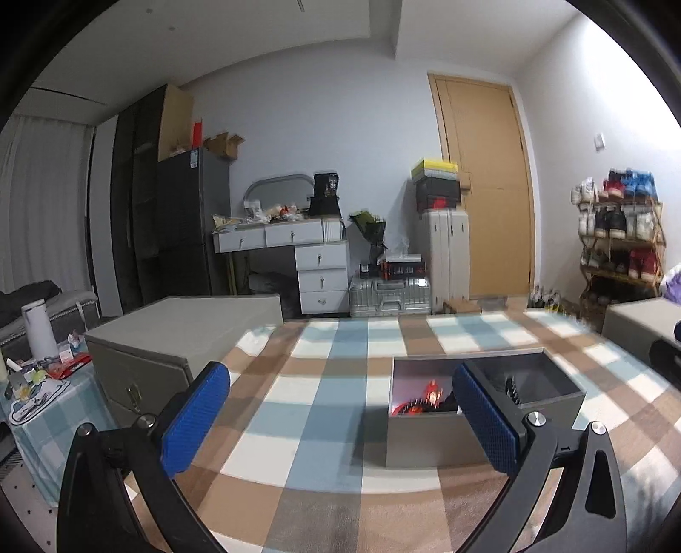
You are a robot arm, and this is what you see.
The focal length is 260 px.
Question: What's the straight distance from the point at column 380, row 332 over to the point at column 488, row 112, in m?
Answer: 2.452 meters

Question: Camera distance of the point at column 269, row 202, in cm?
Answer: 200.3 centimeters

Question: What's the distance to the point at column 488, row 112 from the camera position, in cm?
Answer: 169.9 centimeters

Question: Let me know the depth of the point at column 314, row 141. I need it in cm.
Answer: 192.5 centimeters

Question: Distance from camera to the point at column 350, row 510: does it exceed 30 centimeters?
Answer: no

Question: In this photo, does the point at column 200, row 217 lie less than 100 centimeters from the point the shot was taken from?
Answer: no

